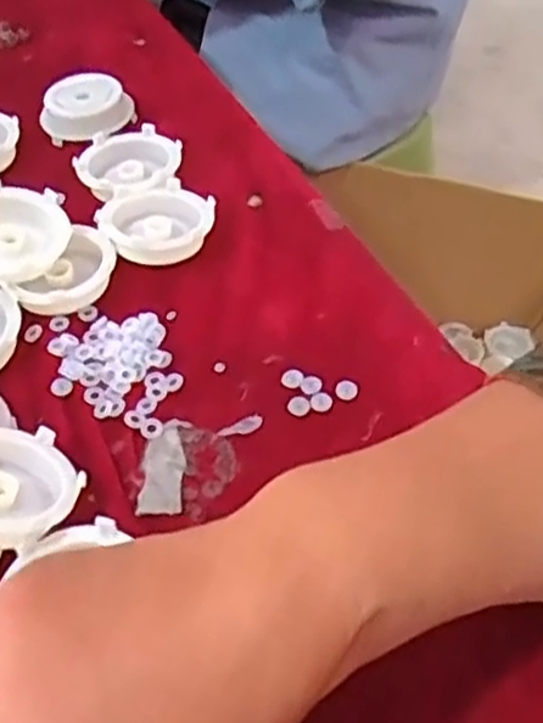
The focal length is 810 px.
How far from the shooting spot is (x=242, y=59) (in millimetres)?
777

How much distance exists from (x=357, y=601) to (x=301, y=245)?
0.774ft

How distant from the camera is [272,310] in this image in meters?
0.391

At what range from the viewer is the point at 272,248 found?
1.369ft

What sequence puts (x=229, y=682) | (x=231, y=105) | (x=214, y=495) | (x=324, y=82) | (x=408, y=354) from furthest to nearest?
(x=324, y=82) > (x=231, y=105) > (x=408, y=354) > (x=214, y=495) > (x=229, y=682)

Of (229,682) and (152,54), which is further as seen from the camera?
(152,54)

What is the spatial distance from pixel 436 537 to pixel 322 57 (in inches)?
24.59

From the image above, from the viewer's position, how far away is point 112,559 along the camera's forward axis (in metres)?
0.220

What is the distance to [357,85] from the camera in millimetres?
789

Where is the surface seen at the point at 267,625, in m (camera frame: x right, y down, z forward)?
(-0.001, 0.065, 0.205)

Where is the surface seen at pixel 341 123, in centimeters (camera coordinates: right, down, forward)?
(7.2, -24.6, 82.2)

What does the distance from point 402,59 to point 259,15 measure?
149mm

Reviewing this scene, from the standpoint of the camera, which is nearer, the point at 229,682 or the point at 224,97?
the point at 229,682

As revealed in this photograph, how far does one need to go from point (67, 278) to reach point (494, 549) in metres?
0.259

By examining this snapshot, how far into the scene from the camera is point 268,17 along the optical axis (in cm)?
76.2

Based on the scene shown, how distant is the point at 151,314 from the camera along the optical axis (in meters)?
0.387

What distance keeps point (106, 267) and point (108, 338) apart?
45 millimetres

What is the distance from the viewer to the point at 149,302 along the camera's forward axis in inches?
15.76

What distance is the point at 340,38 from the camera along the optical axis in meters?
0.773

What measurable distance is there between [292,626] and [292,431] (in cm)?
14.7

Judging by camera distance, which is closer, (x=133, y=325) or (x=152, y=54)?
(x=133, y=325)

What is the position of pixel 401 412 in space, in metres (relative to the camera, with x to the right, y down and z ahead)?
(0.056, 0.021, 0.351)

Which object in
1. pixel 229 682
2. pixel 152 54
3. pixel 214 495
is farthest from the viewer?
pixel 152 54
